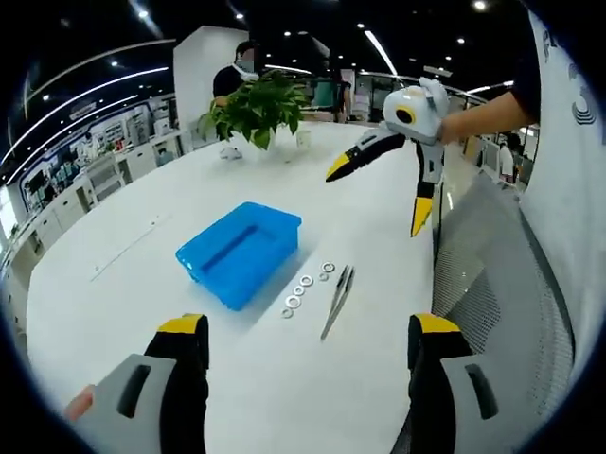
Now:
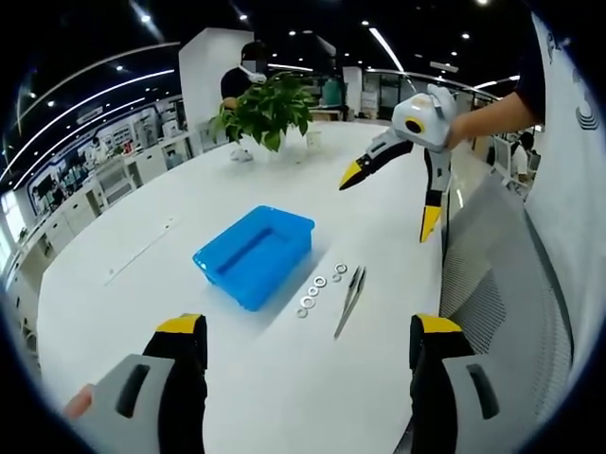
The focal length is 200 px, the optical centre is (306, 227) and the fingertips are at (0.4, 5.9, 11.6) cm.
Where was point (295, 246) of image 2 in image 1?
[281, 243]
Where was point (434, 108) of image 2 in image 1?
[425, 98]
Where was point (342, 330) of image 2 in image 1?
[329, 331]
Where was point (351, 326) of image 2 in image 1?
[339, 327]
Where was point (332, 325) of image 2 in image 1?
[319, 326]
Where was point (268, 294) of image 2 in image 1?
[252, 293]
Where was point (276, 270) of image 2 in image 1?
[260, 267]
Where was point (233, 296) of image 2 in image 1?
[216, 295]
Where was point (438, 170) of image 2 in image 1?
[430, 163]
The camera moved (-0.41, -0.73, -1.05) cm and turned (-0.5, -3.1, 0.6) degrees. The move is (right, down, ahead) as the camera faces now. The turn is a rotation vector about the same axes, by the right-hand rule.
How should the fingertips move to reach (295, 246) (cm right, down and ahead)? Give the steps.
Same point in image 1: (281, 243)
Lens distortion: small
Without the rotation = (281, 243) rotated by (0.5, 3.1, -0.6) degrees = (292, 241)
Disparity in y = 241 - 246 = -5 px, too small to triangulate
Depth by eye ≈ 29.6 cm
Right of the camera = (x - centre x) × depth / focal length = (295 - 306) × 29.6 / 200 = -1.6 cm
Down from the camera = (y - centre y) × depth / focal length = (246 - 227) × 29.6 / 200 = 2.8 cm
From the fingertips = (right, down, depth) - fingertips = (-1.6, 2.8, 29.6) - (0.4, 5.9, 11.6) = (-2.0, -3.1, 18.0) cm
Would the fingertips close on that exact spot? no
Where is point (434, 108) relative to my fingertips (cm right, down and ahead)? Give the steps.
Same point in image 1: (425, 98)
Lens distortion: too large to triangulate
Depth by eye ≈ 17.2 cm
Right of the camera ≈ 15.3 cm
Down from the camera ≈ -14.4 cm
From the fingertips = (right, down, depth) - fingertips = (15.3, -14.4, 17.2) - (0.4, 5.9, 11.6) = (14.9, -20.3, 5.6) cm
Would the fingertips close on that exact spot? no
